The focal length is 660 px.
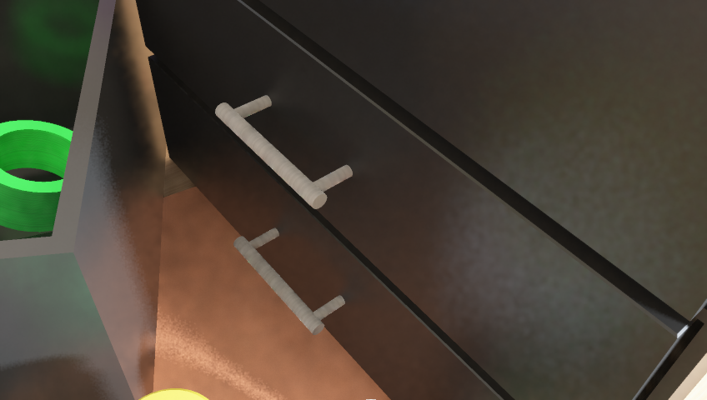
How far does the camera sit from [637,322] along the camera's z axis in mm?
272

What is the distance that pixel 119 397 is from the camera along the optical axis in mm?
447

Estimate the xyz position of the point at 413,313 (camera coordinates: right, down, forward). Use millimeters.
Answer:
(38, 73, 424)

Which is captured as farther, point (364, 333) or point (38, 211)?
point (38, 211)

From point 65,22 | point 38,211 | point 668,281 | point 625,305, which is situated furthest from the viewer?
point 65,22

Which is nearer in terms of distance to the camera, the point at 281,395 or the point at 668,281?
the point at 668,281

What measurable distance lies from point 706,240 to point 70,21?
0.60m

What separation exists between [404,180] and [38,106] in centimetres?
50.5

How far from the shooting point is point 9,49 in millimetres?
649

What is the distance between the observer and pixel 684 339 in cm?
31.8

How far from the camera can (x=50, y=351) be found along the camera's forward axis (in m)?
0.40

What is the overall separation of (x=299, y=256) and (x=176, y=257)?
0.15m

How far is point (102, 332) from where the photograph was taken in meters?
0.39

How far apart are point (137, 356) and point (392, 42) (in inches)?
11.75

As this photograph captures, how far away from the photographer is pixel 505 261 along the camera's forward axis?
323mm

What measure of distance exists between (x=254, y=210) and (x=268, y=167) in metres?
0.07

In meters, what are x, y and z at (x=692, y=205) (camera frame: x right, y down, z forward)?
(0.116, 0.002, 0.227)

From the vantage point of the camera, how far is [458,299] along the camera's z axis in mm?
372

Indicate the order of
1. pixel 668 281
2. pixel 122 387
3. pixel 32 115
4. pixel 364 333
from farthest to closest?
pixel 32 115, pixel 364 333, pixel 122 387, pixel 668 281

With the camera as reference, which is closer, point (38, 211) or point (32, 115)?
point (38, 211)

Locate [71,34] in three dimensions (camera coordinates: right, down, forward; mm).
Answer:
(-277, -162, 648)

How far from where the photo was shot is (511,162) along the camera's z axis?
0.29m

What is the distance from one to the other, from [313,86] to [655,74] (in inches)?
8.52
